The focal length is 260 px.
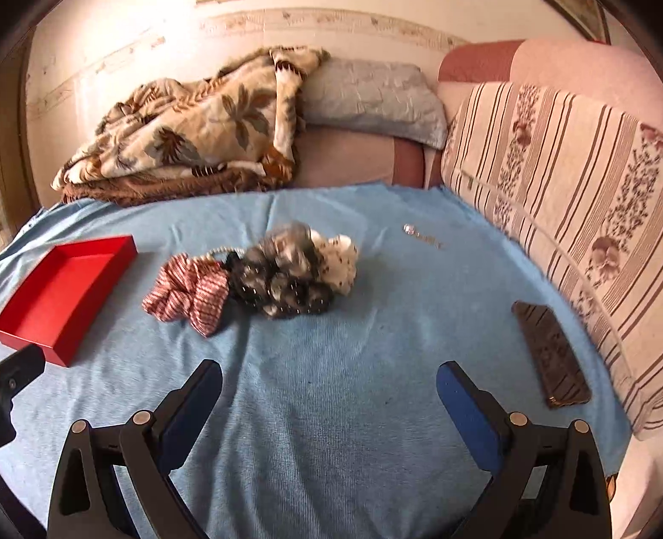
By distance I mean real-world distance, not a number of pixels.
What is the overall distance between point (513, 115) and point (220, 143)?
0.616 metres

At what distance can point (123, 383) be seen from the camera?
170 millimetres

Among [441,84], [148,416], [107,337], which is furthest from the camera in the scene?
[441,84]

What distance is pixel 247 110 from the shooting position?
19.00 inches

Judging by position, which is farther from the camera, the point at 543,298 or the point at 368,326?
the point at 543,298

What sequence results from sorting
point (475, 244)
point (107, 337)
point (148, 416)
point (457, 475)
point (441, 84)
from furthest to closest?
point (441, 84), point (475, 244), point (107, 337), point (457, 475), point (148, 416)

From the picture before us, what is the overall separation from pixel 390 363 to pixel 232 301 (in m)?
0.181

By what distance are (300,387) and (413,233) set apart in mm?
328

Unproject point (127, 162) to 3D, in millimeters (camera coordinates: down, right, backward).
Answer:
(-272, -492, -453)

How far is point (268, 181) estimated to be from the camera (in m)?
0.578

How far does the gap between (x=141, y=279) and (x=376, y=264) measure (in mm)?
334

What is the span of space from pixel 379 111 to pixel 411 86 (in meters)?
0.174

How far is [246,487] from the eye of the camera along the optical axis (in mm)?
124

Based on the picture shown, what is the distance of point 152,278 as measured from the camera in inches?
11.91

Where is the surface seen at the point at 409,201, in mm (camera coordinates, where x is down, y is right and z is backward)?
(-154, 175, -557)

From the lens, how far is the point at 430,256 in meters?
0.378

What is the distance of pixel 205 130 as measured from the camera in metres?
0.469

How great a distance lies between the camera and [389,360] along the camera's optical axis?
0.740ft

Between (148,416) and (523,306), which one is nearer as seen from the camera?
(148,416)

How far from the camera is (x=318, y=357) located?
0.745 ft

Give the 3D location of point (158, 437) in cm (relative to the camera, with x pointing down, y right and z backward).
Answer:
(4.8, -5.1, -5.2)

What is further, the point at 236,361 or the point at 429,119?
the point at 429,119

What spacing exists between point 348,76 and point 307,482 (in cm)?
77.9
